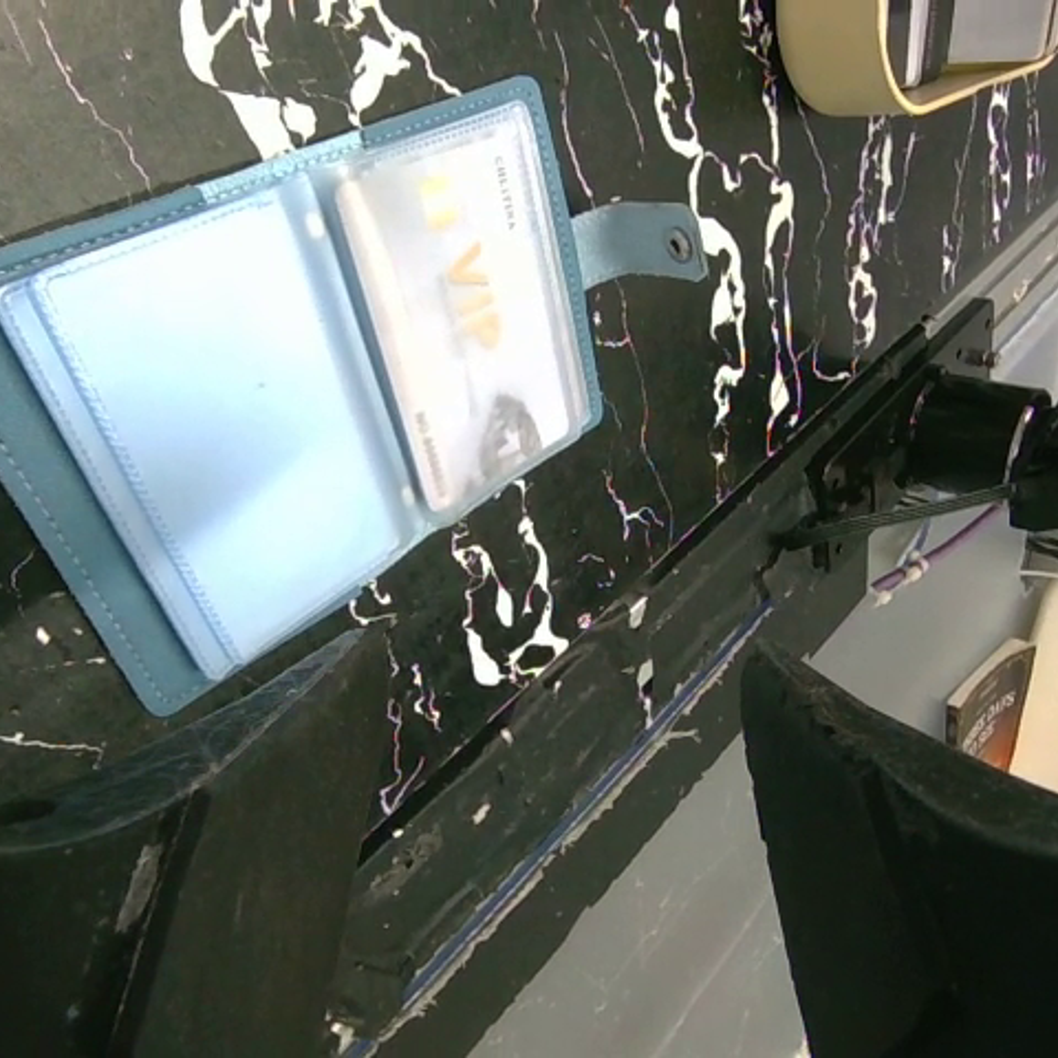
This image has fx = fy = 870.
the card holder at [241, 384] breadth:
99 millimetres
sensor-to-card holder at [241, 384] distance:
186 millimetres
